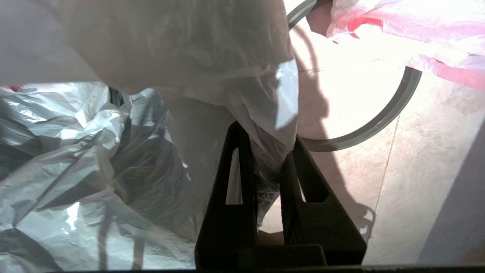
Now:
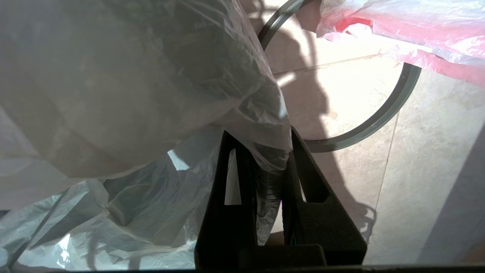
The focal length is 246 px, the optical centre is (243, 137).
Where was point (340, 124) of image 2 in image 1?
[343, 125]
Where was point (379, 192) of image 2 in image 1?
[378, 194]
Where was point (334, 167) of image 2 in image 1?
[336, 168]
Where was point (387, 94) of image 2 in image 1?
[389, 97]
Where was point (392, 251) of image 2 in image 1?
[390, 255]
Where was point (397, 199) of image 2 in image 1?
[396, 202]
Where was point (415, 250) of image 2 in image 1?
[412, 254]
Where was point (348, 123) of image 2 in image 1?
[350, 124]
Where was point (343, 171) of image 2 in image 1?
[344, 172]
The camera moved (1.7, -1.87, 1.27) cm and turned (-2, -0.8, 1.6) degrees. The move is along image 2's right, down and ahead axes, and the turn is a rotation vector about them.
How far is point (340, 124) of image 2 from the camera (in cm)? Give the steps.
In image 1: (343, 125)
Lens distortion: small
Without the rotation = (343, 125) rotated by (2, 0.8, -1.6) degrees = (347, 113)
Parallax in y = 113 − 124 = -11 px
Pixels from centre = 113 − 137 = -24 px
Depth = (focal length × move down − pixels from centre × move ahead) ÷ parallax = (246 × (-1.87) − (-24) × 1.27) ÷ (-11) = (-460.02 − (-30.48)) ÷ (-11) = -429.54 ÷ (-11) = 39.0 cm
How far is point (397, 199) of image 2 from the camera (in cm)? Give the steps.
In image 1: (396, 202)
Lens distortion: small
Without the rotation = (396, 202) rotated by (2, 0.8, -1.6) degrees = (401, 189)
Parallax in y = 189 − 199 = -10 px
Pixels from centre = 189 − 137 = 52 px
Depth = (focal length × move down − pixels from centre × move ahead) ÷ parallax = (246 × (-1.87) − 52 × 1.27) ÷ (-10) = (-460.02 − 66.04) ÷ (-10) = -526.06 ÷ (-10) = 52.6 cm
